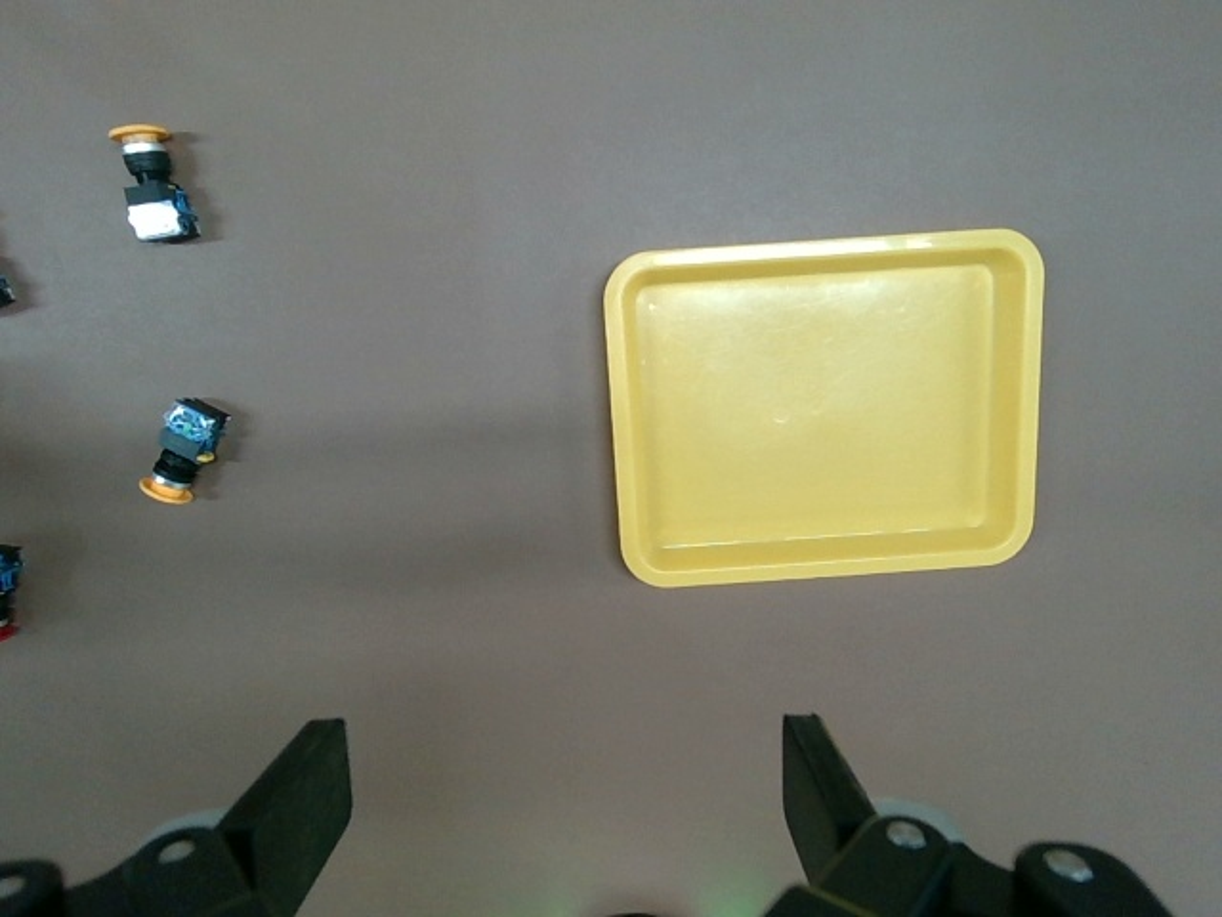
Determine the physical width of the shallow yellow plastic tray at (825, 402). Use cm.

approximately 32.9 cm

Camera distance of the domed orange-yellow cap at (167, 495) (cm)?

approximately 58.2 cm

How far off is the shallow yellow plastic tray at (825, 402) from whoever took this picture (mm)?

approximately 597 mm

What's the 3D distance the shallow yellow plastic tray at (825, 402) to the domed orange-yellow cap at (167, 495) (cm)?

approximately 53.1 cm

